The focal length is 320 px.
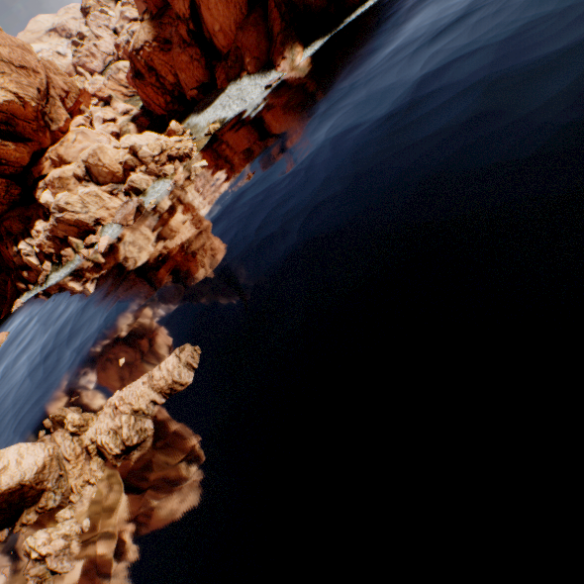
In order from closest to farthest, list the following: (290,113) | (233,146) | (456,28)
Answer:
(456,28), (290,113), (233,146)

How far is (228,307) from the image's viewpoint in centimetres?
1471

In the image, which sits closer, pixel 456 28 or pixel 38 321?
pixel 456 28

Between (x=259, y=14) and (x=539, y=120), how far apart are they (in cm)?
4891

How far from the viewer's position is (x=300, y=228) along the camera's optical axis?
15.4 m

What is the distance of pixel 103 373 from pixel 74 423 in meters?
4.09

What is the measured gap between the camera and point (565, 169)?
361 inches

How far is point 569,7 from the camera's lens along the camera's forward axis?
14.2 meters

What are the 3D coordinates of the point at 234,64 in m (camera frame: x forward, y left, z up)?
(48.07, 8.65, 33.65)

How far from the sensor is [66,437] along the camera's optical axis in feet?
45.6

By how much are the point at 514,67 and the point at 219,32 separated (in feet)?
170

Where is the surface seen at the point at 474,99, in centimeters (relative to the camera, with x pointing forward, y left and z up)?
(1394, -782, 823)

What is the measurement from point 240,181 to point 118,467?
20.4 metres

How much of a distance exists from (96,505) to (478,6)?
32.2 m

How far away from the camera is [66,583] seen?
32.3 ft

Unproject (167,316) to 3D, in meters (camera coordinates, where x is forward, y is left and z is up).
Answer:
(17.63, 6.97, -1.38)

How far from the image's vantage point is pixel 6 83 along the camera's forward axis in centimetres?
4085

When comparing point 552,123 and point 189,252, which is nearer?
point 552,123

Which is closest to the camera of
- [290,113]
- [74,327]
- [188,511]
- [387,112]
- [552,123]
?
[188,511]

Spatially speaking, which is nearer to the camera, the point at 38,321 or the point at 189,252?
the point at 189,252

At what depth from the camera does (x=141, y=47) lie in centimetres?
5783

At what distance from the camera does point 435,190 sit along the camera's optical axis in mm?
11719

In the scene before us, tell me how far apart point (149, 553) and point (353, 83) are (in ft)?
94.9
